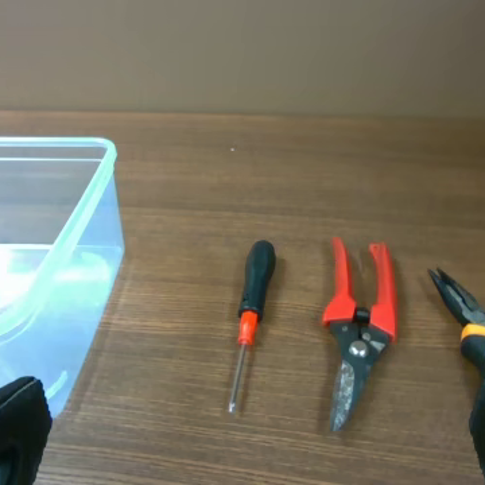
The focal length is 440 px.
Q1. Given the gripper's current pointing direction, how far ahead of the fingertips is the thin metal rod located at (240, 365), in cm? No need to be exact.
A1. 15 cm

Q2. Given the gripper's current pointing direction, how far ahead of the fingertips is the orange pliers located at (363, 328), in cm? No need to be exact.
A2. 18 cm

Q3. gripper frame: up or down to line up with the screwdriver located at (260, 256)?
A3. down

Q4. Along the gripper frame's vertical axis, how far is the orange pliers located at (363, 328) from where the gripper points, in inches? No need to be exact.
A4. down by 4 in

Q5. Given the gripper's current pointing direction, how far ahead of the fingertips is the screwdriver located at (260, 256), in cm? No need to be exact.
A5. 24 cm

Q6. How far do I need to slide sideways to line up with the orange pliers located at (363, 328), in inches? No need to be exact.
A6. right by 3 in

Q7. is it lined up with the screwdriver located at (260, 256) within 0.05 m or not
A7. no

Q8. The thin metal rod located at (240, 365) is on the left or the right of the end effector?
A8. left

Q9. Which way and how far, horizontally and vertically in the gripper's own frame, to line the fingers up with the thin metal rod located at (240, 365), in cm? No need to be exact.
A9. left by 1 cm, down by 12 cm

